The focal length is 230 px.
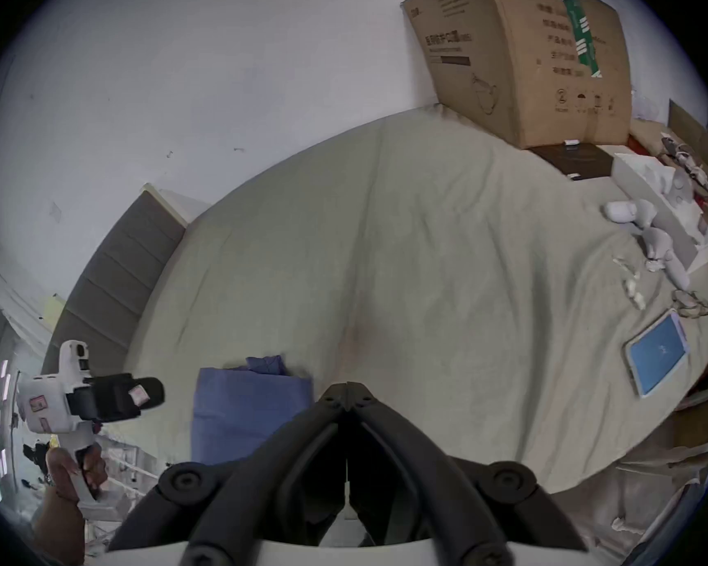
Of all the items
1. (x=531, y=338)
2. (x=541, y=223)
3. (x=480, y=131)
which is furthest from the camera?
(x=480, y=131)

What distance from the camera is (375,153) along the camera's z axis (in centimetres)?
62.7

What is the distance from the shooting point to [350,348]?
0.301 m

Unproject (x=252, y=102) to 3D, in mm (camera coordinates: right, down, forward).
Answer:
(-435, -801, 754)

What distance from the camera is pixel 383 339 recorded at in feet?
0.957

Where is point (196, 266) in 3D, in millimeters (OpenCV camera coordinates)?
(-543, -61, 682)

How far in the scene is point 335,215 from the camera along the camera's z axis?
1.624 feet

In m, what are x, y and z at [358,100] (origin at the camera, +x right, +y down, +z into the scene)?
(0.026, -0.792, 0.813)

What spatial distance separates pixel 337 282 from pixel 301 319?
8.4 cm

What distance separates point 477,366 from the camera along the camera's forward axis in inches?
8.95

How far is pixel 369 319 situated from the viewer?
0.316 meters

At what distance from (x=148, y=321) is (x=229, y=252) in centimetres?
48.3

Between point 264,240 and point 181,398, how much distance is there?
432 mm

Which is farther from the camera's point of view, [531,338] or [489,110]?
[489,110]

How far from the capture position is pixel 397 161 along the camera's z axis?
1.798ft

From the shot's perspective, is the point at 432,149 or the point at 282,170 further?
the point at 282,170

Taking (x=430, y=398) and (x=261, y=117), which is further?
(x=261, y=117)

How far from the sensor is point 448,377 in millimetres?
234

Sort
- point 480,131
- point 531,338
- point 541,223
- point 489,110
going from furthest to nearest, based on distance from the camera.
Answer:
point 480,131 > point 489,110 > point 541,223 > point 531,338

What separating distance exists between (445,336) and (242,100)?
1156 millimetres

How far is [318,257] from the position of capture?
1.417 feet

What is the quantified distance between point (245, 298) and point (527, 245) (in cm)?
52.4

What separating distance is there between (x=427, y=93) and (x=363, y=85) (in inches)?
11.21
